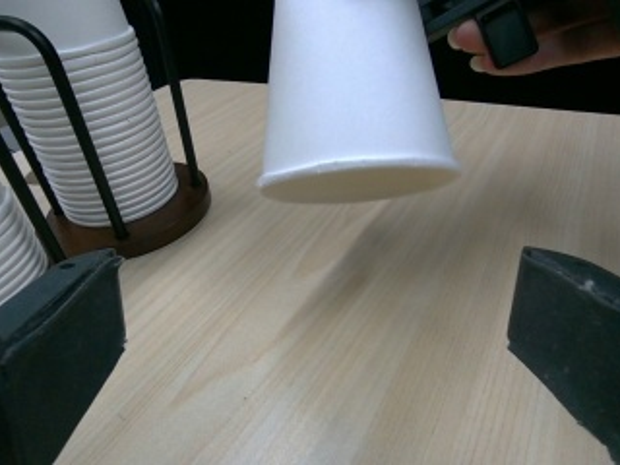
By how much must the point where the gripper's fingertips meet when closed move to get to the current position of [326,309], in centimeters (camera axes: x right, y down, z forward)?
(0.5, 2.8, 8.5)

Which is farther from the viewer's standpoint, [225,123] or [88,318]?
[225,123]

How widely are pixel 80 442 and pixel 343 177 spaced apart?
0.138 metres

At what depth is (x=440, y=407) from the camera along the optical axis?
15.7cm

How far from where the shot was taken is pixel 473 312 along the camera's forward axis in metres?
0.193

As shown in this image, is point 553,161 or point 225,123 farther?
point 225,123

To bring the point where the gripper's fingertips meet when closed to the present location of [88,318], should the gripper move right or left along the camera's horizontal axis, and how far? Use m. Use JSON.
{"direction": "left", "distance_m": 0.042}

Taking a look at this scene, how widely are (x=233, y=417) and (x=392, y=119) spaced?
12.2 centimetres

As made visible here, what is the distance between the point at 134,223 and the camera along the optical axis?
246 millimetres

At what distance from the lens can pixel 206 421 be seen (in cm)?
15.6

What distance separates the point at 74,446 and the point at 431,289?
0.164 meters

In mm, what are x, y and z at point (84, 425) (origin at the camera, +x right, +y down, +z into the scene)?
(-87, 74, 156)

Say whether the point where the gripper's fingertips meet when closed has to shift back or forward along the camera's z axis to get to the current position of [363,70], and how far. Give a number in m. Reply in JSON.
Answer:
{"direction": "forward", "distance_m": 0.030}

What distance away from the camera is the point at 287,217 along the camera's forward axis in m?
0.263

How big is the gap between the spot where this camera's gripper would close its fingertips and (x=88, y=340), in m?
0.060

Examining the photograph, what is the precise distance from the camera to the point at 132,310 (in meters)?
0.205

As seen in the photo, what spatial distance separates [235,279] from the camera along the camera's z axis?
0.219m

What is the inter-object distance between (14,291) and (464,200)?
0.252 m

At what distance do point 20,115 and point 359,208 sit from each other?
0.197 metres

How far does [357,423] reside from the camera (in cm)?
15.3

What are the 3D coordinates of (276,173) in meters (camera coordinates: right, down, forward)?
(-0.012, -0.021, 0.147)

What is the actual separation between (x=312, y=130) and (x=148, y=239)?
140 mm

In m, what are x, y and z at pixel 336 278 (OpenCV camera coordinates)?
(0.013, 0.023, 0.216)

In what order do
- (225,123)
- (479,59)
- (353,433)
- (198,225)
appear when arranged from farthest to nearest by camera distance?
(225,123)
(198,225)
(479,59)
(353,433)

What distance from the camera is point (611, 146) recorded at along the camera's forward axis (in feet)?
1.015

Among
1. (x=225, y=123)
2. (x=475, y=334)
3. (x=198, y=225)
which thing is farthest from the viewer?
(x=225, y=123)
